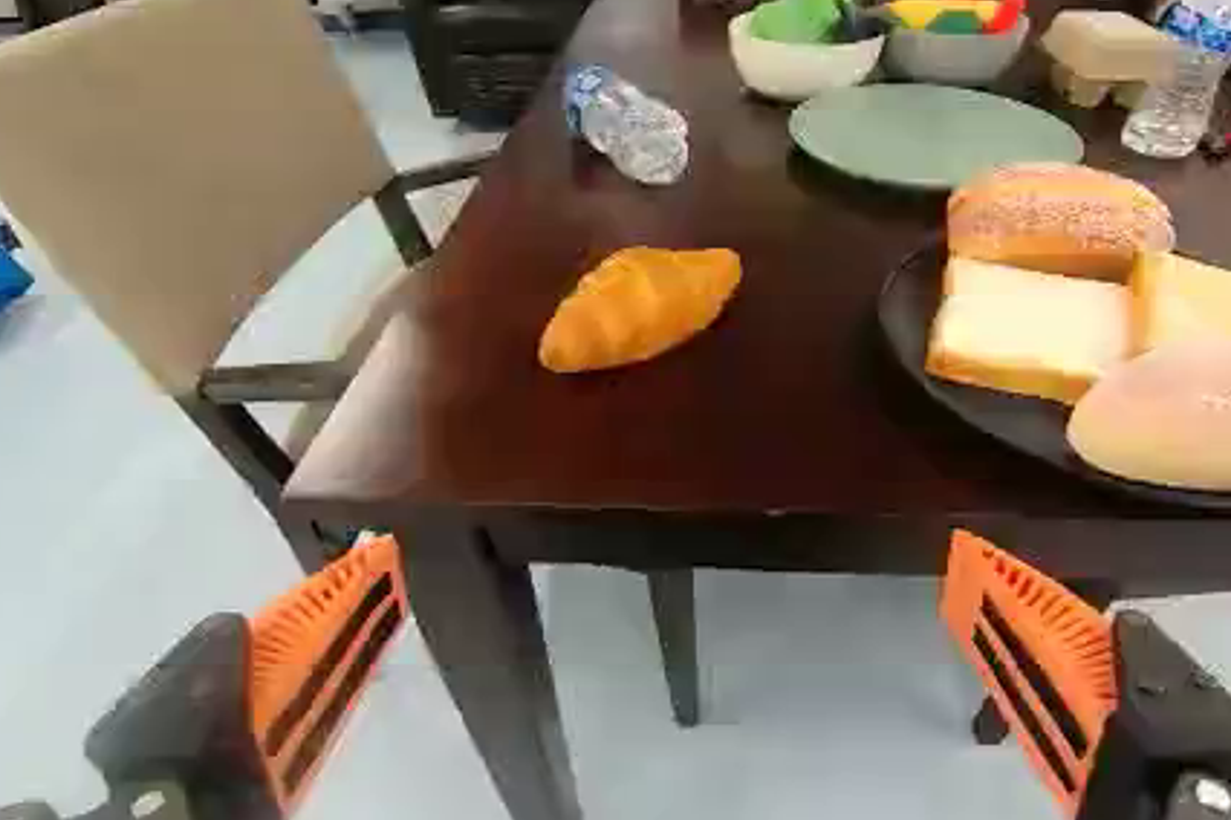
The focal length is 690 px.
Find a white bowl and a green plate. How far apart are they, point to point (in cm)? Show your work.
White bowl: pixel (778, 70), depth ≈ 69.9 cm
Green plate: pixel (888, 134), depth ≈ 64.4 cm
Difference across the image ≈ 12.8 cm
Depth difference = 69.9 − 64.4 = 5.5 cm
Distance = √(difference across the image² + depth difference²) = √(12.8² + 5.5²) = 13.9 cm
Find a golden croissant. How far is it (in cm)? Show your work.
Position in the image: (642, 301)
Edge pixels: (628, 249), (649, 356)
Apparent span = √((649 − 628)² + (356 − 249)²) = 109 px
Real span ≈ 6.2 cm
Depth = focal length × real span ÷ apparent span = 690 × 6.2 ÷ 109 = 39.2 cm
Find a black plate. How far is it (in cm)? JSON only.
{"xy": [1030, 422], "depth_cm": 34.3}
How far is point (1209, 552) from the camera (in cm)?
31.1
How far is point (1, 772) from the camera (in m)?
0.901
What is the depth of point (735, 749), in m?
0.901
